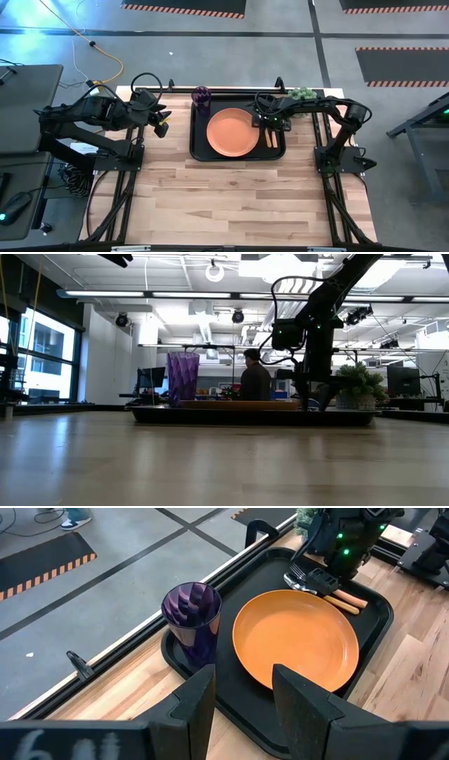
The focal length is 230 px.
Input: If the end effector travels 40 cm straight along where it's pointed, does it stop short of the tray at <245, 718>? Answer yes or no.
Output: no
